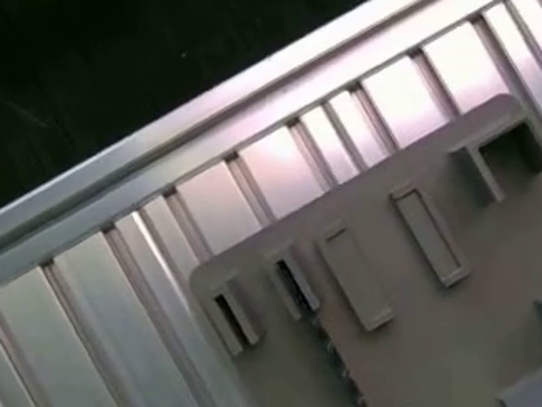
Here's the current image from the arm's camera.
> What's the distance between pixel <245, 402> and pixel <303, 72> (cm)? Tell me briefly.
In the real scene, pixel <245, 402> and pixel <303, 72> are separated by 18.7 cm, point to point.
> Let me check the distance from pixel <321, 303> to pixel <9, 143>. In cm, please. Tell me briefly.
The distance of pixel <321, 303> from pixel <9, 143> is about 99.6 cm.
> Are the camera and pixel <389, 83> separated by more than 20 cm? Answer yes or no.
Yes
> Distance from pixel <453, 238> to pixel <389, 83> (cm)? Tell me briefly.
Measured point to point, pixel <389, 83> and pixel <453, 238> are 9.4 cm apart.
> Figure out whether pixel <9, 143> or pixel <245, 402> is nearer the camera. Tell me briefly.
Checking pixel <245, 402> against pixel <9, 143>, the one with less depth is pixel <245, 402>.
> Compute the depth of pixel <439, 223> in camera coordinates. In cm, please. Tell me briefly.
In this image, the depth of pixel <439, 223> is roughly 34.3 cm.
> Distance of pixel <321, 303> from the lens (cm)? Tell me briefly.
From the lens, pixel <321, 303> is about 36.0 cm away.
